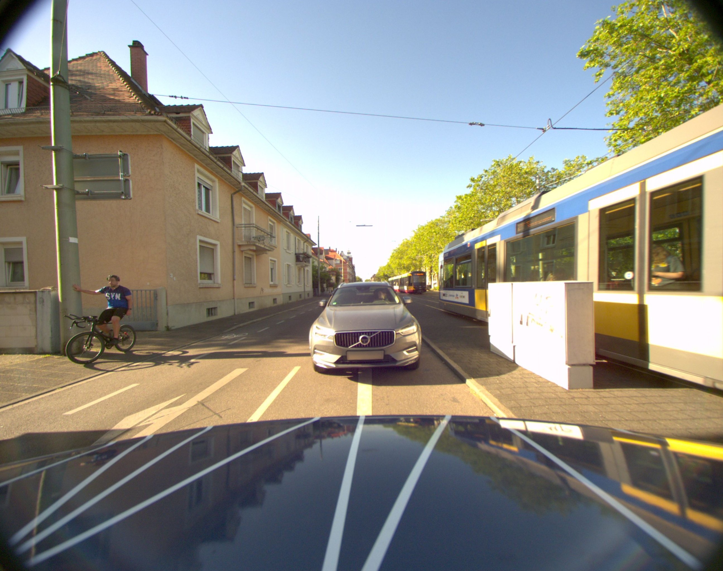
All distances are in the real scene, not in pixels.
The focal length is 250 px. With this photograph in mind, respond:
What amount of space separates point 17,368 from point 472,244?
11.8 meters

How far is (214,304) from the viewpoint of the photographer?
12117 millimetres

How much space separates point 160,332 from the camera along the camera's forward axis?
9.00 meters

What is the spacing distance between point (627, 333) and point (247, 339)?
9.13 metres

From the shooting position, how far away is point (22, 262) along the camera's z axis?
926cm

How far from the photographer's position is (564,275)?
14.9 feet

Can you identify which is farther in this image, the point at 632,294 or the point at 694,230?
the point at 632,294

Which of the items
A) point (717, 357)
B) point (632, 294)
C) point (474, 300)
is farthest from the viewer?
point (474, 300)

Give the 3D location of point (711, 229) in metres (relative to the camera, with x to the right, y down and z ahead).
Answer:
(3.65, -0.62, 2.66)

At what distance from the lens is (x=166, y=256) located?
9330mm

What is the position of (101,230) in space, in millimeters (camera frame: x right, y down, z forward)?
(-9453, -2081, 9186)

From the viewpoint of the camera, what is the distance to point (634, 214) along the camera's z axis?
11.3ft

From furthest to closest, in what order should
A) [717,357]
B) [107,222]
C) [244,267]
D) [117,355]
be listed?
[244,267]
[107,222]
[117,355]
[717,357]

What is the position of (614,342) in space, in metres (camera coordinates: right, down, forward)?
(3.58, 0.77, 3.61)

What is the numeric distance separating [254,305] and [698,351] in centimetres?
1747

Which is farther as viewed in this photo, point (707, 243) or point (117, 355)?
point (117, 355)

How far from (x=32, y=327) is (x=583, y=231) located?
37.6ft

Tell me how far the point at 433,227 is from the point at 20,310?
162 feet

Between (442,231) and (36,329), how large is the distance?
43817 mm

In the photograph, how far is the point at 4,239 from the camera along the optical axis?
922 cm

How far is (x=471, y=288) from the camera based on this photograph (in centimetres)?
869

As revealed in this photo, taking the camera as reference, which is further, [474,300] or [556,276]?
[474,300]

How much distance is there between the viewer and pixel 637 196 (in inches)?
129
